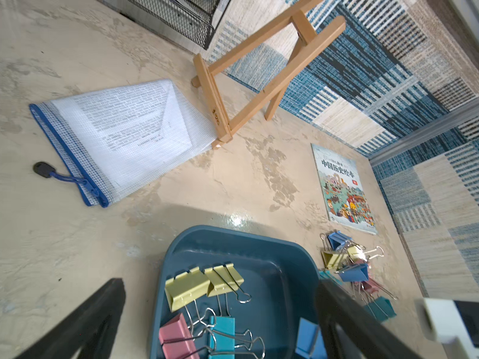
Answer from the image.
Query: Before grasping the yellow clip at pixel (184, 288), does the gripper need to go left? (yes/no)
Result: Yes.
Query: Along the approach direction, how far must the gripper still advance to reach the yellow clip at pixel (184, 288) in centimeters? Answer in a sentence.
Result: I'd say 9.6 cm.
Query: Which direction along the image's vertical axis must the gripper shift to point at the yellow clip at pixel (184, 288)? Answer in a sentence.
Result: Move down in the image.
